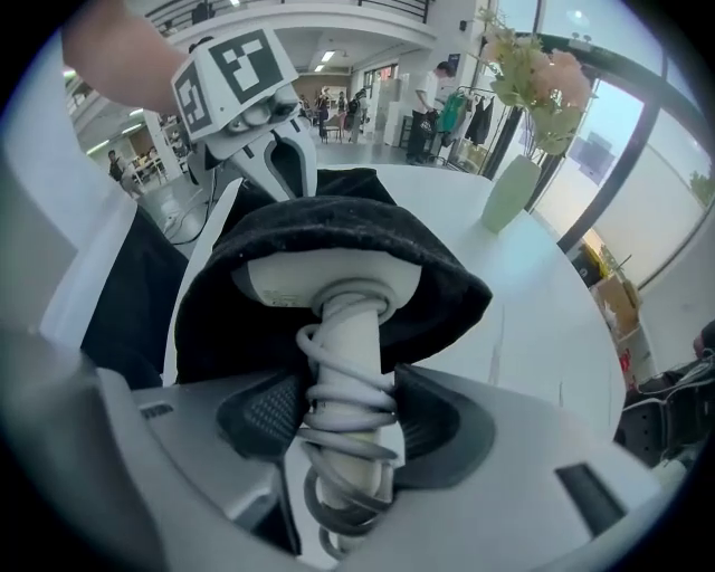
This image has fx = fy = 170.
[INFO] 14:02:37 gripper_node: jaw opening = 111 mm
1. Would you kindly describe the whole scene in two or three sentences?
A gripper is holding the handle of a pale object with a grey cord wrapped around it, and the object's wider end is inside an open black cloth bag. A second gripper with black and white markers is at the bag's far side, above a white table with a green vase of flowers. Behind them is a bright indoor space with people, a clothes rack and large windows.
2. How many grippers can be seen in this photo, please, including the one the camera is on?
Two grippers
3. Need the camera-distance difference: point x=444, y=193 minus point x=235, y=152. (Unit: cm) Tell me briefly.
With point x=235, y=152 set to zero depth, point x=444, y=193 sits at 17.5 centimetres.
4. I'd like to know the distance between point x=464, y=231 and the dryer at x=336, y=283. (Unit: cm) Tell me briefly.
The segment joining point x=464, y=231 and the dryer at x=336, y=283 has a length of 22.6 centimetres.
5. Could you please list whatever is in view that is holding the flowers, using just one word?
Vase
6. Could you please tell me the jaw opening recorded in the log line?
111 mm
